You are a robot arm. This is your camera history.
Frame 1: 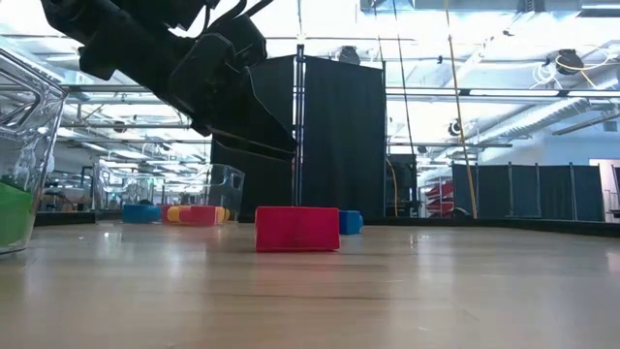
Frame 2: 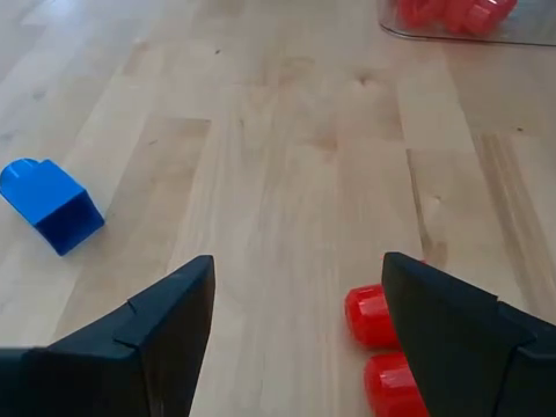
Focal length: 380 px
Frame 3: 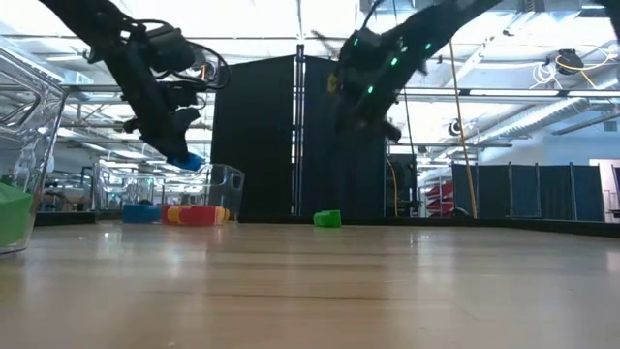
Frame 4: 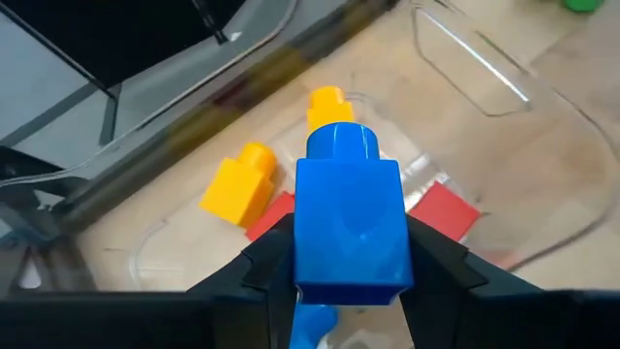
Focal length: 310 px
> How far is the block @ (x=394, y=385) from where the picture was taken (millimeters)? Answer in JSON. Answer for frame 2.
{"estimate_mm": 147}
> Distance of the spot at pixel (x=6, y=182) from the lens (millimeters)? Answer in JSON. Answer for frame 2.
{"estimate_mm": 205}
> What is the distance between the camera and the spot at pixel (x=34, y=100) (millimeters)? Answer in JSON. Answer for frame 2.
{"estimate_mm": 294}
